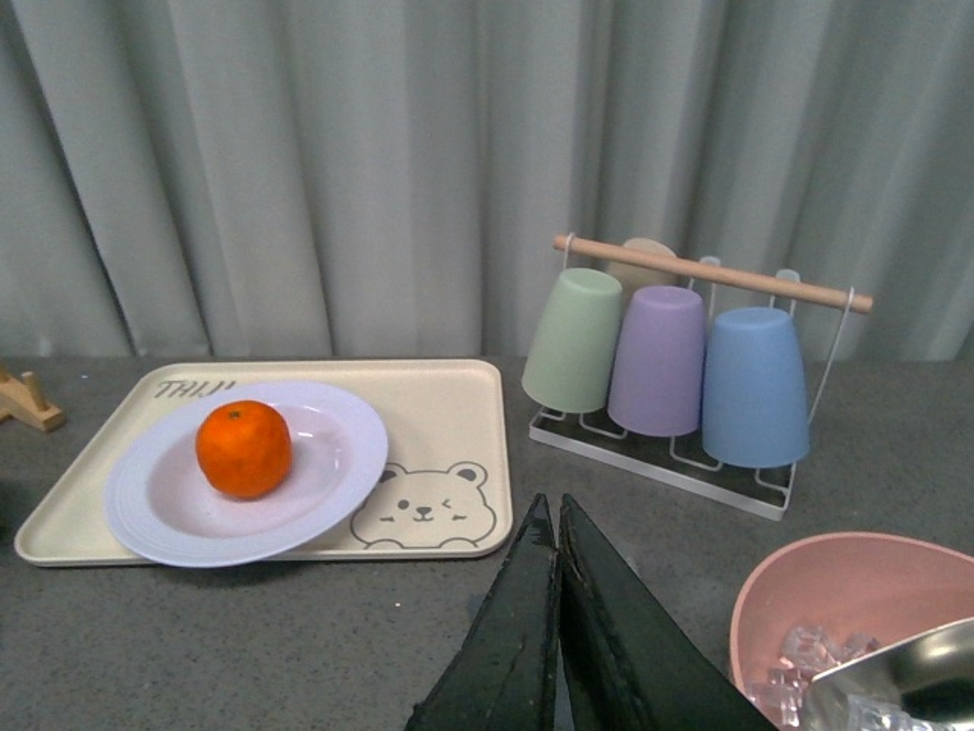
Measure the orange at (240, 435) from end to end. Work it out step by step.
Actual span ≈ 7.9 cm
Endpoints: (232, 402), (256, 497)
Apparent span = √((256 - 232)² + (497 - 402)²) = 98 px
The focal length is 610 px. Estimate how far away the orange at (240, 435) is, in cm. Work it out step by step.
Distance from the camera = focal length · actual span / apparent span = 610 · 7.9 / 98 = 49.2 cm
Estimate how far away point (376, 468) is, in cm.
50.0
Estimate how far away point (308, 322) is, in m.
0.682
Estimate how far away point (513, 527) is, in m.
0.487
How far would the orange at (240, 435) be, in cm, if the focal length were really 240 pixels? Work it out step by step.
Distance from the camera = focal length · actual span / apparent span = 240 · 7.9 / 98 = 19.3 cm
